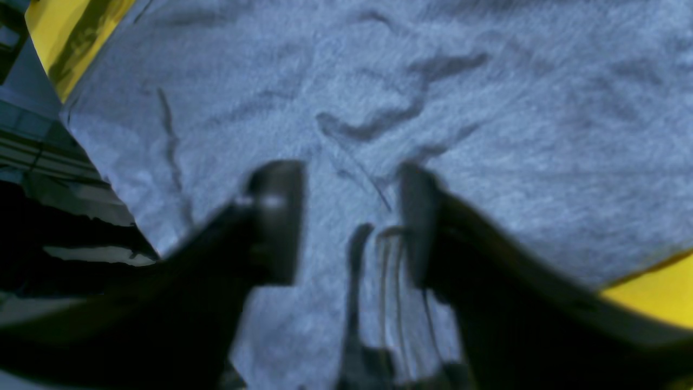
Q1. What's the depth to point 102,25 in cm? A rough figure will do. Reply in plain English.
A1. Along the camera's viewing axis, point 102,25 is 35 centimetres out.

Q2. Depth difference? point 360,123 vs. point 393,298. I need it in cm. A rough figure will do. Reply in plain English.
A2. Point 360,123 is more remote from the camera than point 393,298 by 3 centimetres.

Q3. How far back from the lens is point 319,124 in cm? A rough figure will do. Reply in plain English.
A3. Point 319,124 is at a depth of 22 centimetres.

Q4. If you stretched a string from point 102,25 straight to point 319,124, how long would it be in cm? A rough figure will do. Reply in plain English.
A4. Going straight from point 102,25 to point 319,124 covers 34 centimetres.

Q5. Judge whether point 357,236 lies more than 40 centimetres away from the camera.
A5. No

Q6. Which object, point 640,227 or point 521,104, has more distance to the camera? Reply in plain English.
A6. Of point 640,227 and point 521,104, the one with the larger depth is point 521,104.

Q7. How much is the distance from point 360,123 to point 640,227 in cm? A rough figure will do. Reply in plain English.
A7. The direct distance between point 360,123 and point 640,227 works out to 16 centimetres.

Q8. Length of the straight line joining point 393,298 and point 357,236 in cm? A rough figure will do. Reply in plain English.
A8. The straight-line distance between point 393,298 and point 357,236 is 4 centimetres.

